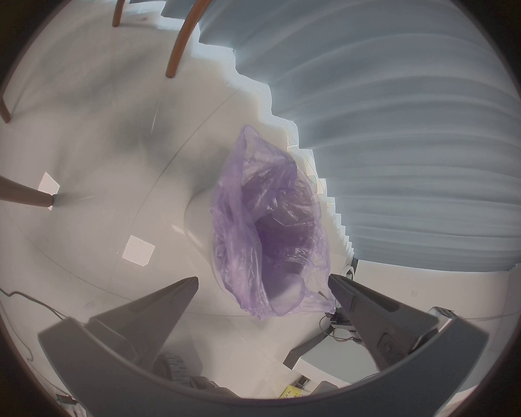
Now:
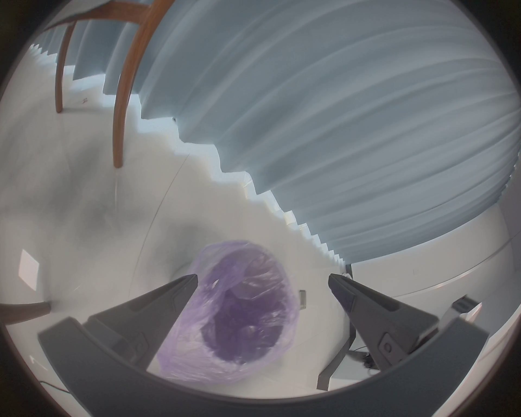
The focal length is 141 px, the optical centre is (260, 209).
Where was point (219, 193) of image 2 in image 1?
[262, 133]
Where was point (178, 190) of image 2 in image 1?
[223, 117]
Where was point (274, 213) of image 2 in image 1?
[308, 175]
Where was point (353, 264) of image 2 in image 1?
[360, 260]
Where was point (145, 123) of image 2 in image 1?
[201, 48]
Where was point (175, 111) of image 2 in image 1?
[236, 42]
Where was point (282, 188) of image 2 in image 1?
[325, 151]
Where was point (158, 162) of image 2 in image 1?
[208, 85]
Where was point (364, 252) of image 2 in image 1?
[377, 251]
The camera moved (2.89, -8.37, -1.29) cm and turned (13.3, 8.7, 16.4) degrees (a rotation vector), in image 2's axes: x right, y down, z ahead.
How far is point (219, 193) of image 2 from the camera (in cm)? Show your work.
Match in image 1: (262, 133)
Lens distortion: too large to triangulate
Estimated depth ≈ 55.2 cm
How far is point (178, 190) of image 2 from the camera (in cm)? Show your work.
Match in image 1: (223, 117)
Lens distortion: too large to triangulate
Estimated depth ≈ 42.0 cm
